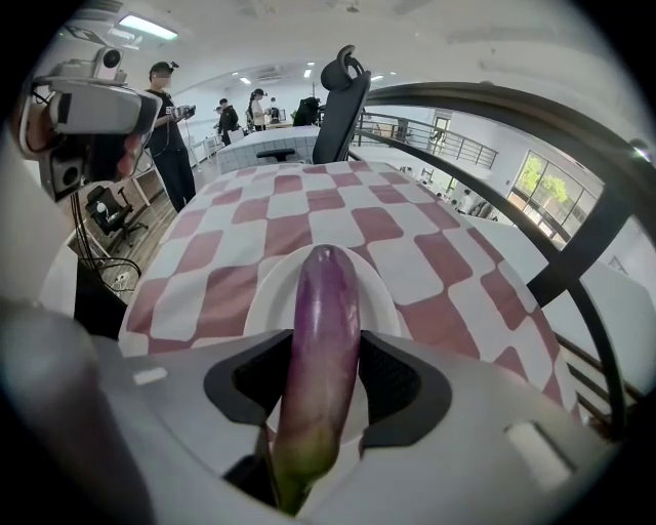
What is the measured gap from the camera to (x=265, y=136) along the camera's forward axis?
103.0 centimetres

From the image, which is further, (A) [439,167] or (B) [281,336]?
(A) [439,167]

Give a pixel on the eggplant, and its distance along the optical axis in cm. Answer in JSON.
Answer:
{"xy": [326, 337], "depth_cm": 8.0}

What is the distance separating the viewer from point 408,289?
0.512 ft

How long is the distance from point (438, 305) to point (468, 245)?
0.481 ft

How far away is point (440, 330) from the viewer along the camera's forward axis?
0.12 m

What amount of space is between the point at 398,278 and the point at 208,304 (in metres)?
0.21

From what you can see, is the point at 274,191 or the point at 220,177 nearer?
the point at 274,191

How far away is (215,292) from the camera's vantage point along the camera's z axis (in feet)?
0.50

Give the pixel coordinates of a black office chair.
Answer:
(341,77)

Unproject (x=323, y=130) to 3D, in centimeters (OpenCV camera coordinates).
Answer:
(-2.0, -71.2, 72.4)

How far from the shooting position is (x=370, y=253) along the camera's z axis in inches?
7.59

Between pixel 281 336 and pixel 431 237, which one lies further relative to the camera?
pixel 431 237

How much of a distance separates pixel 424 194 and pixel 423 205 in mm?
65

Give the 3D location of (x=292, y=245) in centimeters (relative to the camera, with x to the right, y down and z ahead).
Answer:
(-4.5, -1.7, 20.3)

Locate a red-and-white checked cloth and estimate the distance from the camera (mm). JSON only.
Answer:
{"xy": [410, 237], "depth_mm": 214}

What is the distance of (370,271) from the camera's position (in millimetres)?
164

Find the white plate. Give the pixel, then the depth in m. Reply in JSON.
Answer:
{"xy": [270, 291], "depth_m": 0.144}

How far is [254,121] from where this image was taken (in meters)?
2.88

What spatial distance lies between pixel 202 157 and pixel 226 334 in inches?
290.86

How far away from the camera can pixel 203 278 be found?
0.17m
